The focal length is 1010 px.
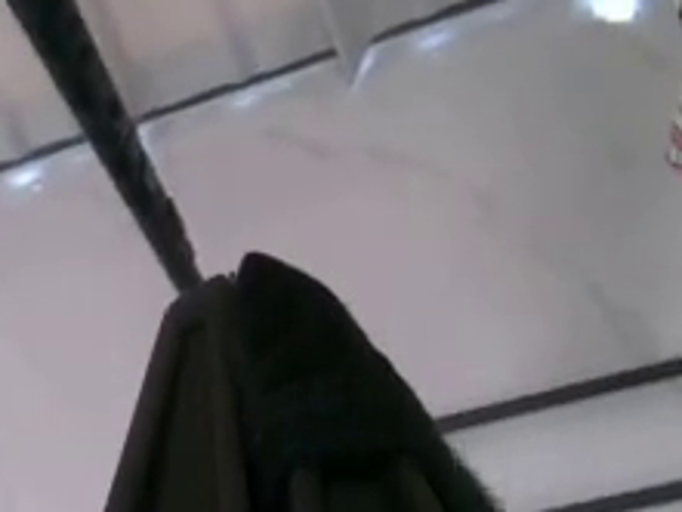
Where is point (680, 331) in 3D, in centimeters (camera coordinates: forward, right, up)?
(119.3, 36.6, -8.7)

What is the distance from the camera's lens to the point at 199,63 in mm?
1486

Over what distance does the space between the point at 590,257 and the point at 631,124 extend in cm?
21.6

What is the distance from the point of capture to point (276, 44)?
1496 millimetres

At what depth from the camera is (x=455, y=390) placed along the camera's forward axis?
120.3cm

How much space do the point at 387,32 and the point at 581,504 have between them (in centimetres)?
75.8

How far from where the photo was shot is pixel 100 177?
152.1 cm

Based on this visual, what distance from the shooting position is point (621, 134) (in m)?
1.385

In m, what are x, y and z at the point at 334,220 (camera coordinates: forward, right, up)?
(1.394, -0.015, 0.046)

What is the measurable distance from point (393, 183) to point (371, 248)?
4.31 inches

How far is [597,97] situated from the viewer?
143.3 cm

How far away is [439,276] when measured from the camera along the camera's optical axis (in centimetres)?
130.9

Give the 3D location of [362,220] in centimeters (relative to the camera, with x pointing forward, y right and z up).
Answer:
(138.4, 2.2, 4.5)

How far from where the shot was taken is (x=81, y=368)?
1.321 meters

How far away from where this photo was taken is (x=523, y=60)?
1494 mm
